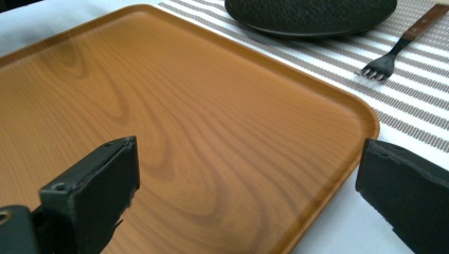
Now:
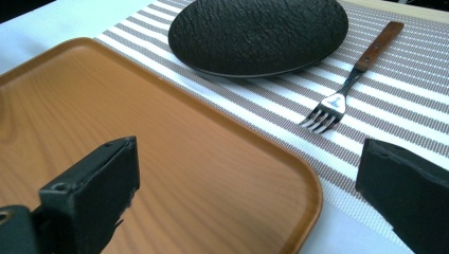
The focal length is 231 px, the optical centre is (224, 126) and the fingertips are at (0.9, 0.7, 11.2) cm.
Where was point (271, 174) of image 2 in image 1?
[325, 113]
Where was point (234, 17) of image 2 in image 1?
out of view
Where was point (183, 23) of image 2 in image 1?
out of view
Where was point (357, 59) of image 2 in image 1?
[403, 33]
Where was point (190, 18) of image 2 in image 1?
out of view
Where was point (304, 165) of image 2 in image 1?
[359, 102]
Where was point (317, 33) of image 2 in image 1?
[365, 9]
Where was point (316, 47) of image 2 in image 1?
[364, 18]
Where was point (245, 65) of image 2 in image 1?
[297, 29]
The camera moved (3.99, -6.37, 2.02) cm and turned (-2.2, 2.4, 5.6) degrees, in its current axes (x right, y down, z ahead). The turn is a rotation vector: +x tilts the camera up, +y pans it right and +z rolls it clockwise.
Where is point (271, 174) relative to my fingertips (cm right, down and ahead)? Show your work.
In image 1: (325, 113)
Lens distortion: small
With the camera's turn undone = (325, 113) rotated by (2.2, -2.4, -5.6) degrees = (312, 95)
Disparity in y = 95 - 174 = -79 px
Pixels from centre = 95 - 126 = -31 px
Depth = (focal length * move down - pixels from centre * move ahead) / disparity = (231 * (-6.37) - (-31) * 2.02) / (-79) = (-1471.47 - (-62.62)) / (-79) = -1408.85 / (-79) = 17.8 cm
Right of the camera = (x - centre x) * depth / focal length = (271 - 224) * 17.8 / 231 = 3.6 cm
Down from the camera = (y - centre y) * depth / focal length = (174 - 126) * 17.8 / 231 = 3.7 cm
Offset = (right, down, depth) - fingertips = (3.6, 3.7, 17.8) - (0.9, 0.7, 11.2) = (2.7, 3.0, 6.6) cm
Between the fingers? no
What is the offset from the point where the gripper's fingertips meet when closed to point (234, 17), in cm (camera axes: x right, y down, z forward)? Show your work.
In image 1: out of view, so can't triangulate
Depth ≈ 31.2 cm
Right of the camera ≈ 1.4 cm
Down from the camera ≈ -14.9 cm
Offset = (right, down, depth) - fingertips = (1.4, -14.9, 31.2) - (0.9, 0.7, 11.2) = (0.5, -15.6, 20.0) cm
Between the fingers? no
